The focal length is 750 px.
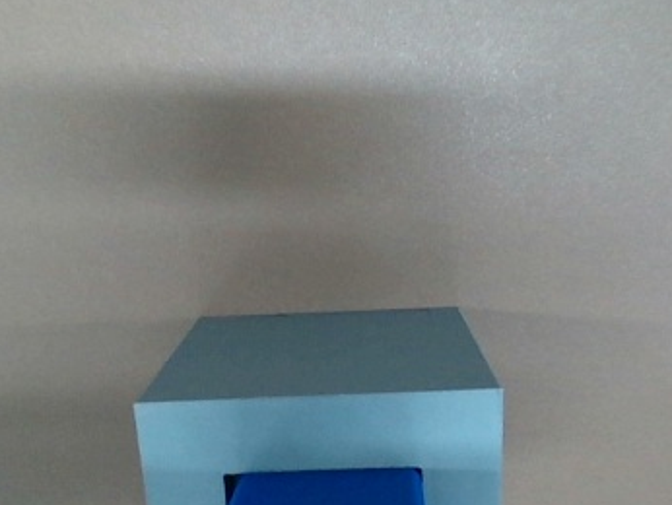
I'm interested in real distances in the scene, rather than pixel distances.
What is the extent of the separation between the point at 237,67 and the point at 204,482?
131 millimetres

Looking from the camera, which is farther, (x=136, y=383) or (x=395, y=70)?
(x=136, y=383)

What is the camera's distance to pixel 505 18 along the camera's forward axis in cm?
24.2

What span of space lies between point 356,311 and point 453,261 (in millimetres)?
37

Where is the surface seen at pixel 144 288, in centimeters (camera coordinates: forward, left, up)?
(25.9, 6.5, -1.3)

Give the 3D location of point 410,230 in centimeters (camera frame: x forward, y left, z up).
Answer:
(25.4, -2.5, 0.7)

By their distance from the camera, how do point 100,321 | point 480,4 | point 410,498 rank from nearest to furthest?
point 410,498 → point 480,4 → point 100,321

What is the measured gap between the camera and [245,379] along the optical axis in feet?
0.646

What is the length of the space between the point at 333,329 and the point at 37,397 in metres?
0.112

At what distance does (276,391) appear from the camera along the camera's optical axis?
7.37 inches

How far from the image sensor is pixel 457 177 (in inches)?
9.86

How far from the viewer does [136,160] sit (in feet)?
0.825

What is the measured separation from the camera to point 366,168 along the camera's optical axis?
251 mm

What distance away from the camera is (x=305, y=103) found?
247 millimetres

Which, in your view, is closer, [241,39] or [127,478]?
[241,39]

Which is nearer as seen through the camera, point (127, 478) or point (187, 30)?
point (187, 30)

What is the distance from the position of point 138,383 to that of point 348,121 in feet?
0.383

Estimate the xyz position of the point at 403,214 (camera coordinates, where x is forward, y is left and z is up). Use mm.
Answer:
(253, -23, 12)

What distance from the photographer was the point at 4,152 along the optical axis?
25.2cm

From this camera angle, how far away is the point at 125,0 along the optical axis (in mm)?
243

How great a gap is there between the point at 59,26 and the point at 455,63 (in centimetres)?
12.5

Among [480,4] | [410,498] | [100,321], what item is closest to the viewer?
[410,498]

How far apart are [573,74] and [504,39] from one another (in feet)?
0.083
